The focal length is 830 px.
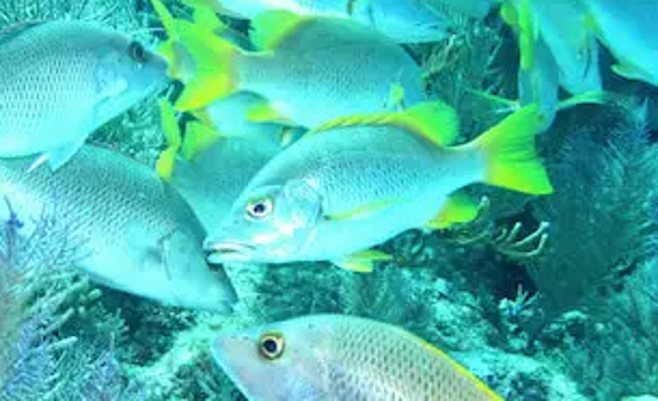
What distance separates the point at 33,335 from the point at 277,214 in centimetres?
72

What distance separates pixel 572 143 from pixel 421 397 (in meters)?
3.05

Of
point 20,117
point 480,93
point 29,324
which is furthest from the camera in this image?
point 480,93

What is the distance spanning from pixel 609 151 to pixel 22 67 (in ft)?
10.1

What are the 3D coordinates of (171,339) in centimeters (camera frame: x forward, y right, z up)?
(319, -62, -53)

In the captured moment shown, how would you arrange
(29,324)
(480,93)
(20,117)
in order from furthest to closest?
(480,93)
(20,117)
(29,324)

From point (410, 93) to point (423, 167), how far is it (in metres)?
0.66

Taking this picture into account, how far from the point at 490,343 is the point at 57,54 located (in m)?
2.19

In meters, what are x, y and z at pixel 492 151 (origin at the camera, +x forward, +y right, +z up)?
(2.63, 0.50, 0.16)

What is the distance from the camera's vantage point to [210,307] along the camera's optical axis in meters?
2.63

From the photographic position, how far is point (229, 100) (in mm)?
3190

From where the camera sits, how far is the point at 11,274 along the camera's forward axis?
196cm

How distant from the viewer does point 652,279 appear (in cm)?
387

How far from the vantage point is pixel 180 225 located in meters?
2.52

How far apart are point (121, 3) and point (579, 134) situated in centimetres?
261

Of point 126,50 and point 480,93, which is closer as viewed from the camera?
point 126,50

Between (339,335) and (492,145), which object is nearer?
(339,335)

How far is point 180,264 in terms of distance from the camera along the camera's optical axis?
251cm

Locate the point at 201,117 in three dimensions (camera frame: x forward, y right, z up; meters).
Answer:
(3.24, -0.51, 0.33)

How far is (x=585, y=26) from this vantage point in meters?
3.78

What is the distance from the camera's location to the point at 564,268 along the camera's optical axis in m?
4.05

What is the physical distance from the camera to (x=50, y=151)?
2410 millimetres
